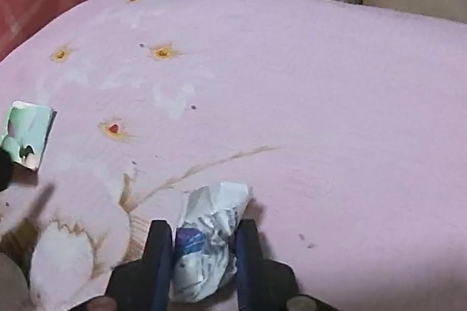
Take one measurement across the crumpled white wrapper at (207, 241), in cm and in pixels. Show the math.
Actual size ≈ 4.0 cm
Opposite edges: (193, 303), (221, 182)
Apparent size = √((221 - 193)² + (303 - 182)²) = 124 px
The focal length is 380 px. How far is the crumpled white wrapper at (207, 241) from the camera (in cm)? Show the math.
Depth = focal length × actual size / apparent size = 380 × 4.0 / 124 = 12.3 cm
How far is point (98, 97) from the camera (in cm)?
18.7
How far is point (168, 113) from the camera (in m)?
0.171
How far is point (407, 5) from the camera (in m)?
0.909
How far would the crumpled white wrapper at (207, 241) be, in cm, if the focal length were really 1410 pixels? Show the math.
Depth = focal length × actual size / apparent size = 1410 × 4.0 / 124 = 45.5 cm
